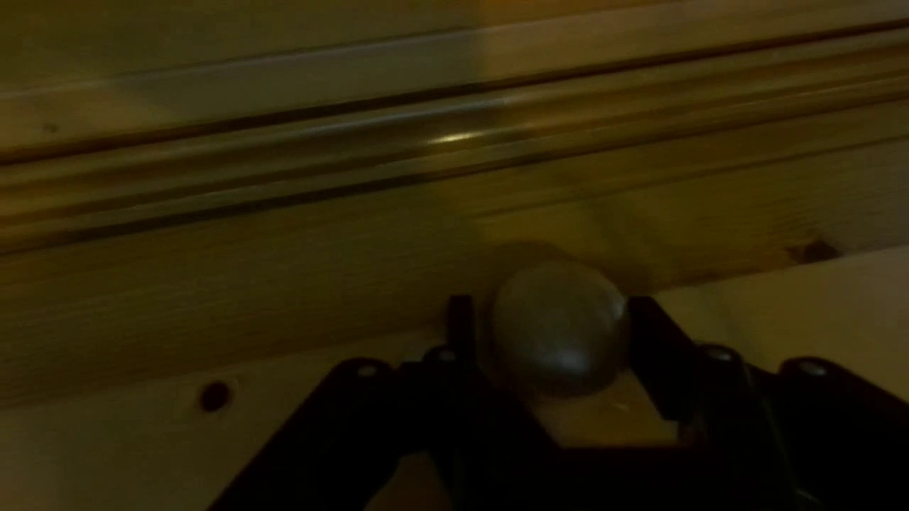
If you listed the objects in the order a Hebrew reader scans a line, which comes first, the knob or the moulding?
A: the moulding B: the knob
B
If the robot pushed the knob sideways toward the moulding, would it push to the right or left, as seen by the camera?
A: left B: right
A
